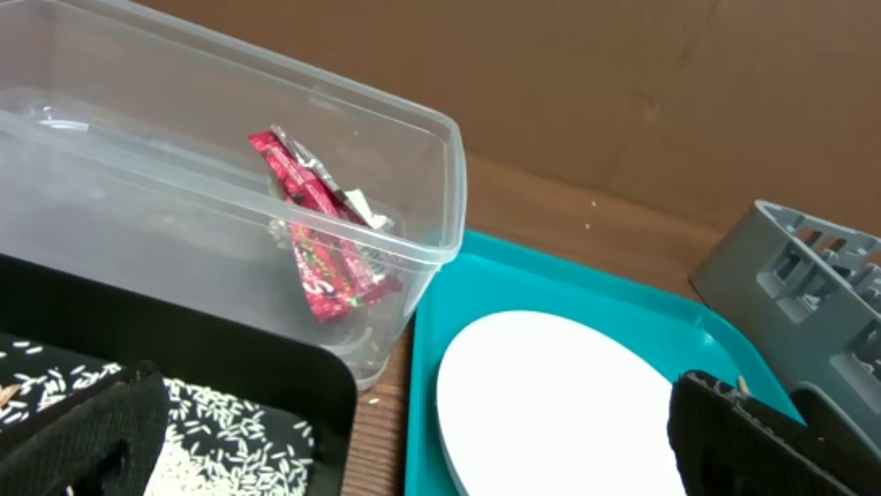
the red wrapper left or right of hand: left
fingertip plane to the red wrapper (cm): 14.0
